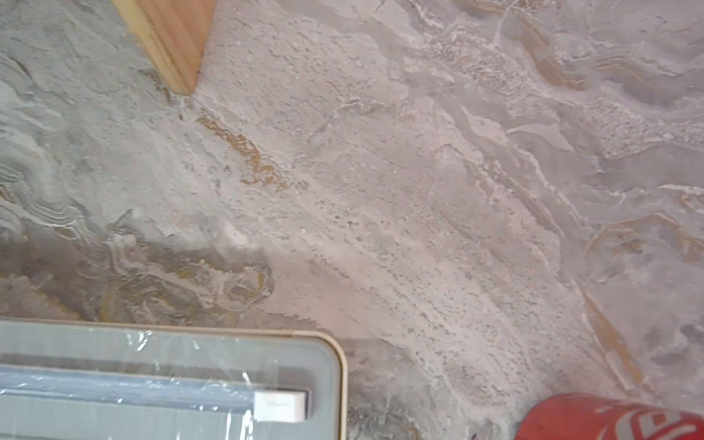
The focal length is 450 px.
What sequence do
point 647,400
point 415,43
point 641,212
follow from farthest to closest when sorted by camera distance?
point 415,43
point 641,212
point 647,400

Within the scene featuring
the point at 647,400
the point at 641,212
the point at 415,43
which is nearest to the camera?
the point at 647,400

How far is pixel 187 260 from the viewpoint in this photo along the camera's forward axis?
25.5 cm

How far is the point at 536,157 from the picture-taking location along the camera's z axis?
0.917 feet

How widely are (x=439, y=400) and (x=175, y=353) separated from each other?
138mm

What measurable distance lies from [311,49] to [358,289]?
14.8 cm

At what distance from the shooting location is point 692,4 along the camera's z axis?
310 mm

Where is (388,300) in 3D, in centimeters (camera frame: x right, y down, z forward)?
(1.9, 4.2, 25.4)

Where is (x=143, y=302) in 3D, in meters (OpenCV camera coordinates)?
(-0.121, 0.044, 0.248)

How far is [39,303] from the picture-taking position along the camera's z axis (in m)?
0.245

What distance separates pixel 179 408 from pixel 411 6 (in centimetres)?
26.2

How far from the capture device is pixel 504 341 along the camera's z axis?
0.251 m

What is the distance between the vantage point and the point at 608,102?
11.43 inches

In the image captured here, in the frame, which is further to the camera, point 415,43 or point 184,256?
point 415,43

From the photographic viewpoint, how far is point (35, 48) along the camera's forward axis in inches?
11.36

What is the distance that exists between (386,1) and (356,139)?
0.309 ft

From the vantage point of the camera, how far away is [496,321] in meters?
0.254

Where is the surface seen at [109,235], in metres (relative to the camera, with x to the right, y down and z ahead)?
(-0.147, 0.009, 0.257)

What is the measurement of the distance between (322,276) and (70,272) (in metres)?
0.150

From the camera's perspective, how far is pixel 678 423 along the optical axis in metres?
0.151

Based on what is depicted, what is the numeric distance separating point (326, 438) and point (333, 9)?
9.65 inches

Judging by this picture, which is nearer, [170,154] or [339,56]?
[170,154]

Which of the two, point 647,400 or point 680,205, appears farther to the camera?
point 680,205
